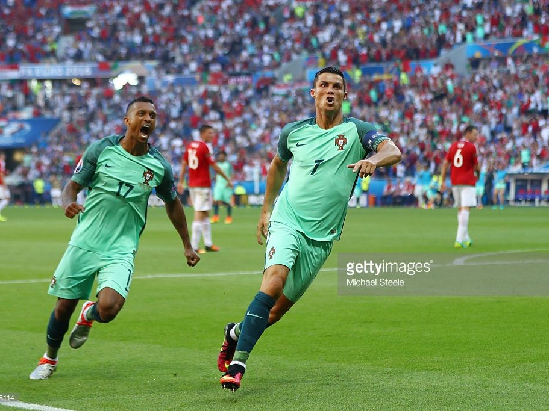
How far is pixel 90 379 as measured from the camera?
6.91 m

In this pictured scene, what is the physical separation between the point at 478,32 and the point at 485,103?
5.20m

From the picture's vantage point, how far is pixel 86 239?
7192mm

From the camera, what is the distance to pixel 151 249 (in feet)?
62.1

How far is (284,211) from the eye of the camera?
6.86 meters

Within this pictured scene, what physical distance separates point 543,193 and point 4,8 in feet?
127

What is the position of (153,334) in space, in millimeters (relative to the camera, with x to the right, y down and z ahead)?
(-1129, 1208, 9003)

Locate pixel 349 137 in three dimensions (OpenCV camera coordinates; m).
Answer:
(0.54, -0.49, 6.88)

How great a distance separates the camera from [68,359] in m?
7.79

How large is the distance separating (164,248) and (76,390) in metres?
12.6

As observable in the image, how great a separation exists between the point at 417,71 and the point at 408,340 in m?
39.6

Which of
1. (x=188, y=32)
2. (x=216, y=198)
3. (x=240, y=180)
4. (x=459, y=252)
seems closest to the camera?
(x=459, y=252)

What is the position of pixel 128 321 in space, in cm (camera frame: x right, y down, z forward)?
(-149, 119, 981)

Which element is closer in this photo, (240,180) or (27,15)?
(240,180)

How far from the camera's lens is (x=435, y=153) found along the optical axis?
42.1m

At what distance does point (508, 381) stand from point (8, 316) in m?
5.70

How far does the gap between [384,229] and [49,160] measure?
34439 mm

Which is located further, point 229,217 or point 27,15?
point 27,15

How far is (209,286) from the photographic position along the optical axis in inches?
504

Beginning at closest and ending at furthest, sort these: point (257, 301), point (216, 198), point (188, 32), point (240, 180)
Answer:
1. point (257, 301)
2. point (216, 198)
3. point (240, 180)
4. point (188, 32)

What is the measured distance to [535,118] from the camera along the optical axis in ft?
135

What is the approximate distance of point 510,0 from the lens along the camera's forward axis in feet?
151
